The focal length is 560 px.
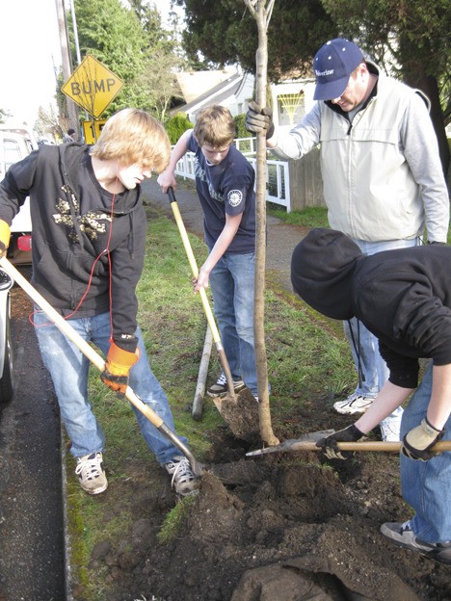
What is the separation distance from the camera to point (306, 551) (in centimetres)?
213

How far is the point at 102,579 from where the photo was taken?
96.9 inches

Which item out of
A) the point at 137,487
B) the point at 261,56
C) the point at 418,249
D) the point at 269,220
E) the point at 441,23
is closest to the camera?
the point at 418,249

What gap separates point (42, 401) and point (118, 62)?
51263 millimetres

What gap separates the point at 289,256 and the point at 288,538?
6209 mm

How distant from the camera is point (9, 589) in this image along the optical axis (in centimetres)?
265

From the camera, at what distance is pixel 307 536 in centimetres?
223

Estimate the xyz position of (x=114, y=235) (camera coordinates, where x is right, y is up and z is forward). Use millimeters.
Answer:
(-531, 310, 2656)

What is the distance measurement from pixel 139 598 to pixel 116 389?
902mm

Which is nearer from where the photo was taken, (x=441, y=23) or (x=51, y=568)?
(x=51, y=568)

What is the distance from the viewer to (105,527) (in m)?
2.79

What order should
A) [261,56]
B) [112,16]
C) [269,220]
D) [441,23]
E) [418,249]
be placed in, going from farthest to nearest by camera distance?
[112,16]
[269,220]
[441,23]
[261,56]
[418,249]

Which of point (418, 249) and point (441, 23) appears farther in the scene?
point (441, 23)

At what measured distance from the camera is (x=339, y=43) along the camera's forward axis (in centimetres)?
282

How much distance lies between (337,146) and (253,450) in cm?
184

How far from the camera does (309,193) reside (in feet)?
37.1

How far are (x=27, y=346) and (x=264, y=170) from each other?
3949mm

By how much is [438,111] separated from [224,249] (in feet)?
26.6

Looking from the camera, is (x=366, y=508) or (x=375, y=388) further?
(x=375, y=388)

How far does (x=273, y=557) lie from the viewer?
84.8 inches

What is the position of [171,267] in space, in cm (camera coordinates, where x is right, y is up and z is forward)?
(-78, 47, 793)

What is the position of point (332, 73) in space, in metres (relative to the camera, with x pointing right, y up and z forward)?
(0.54, 1.14, 2.80)

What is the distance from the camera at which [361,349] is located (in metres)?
3.51
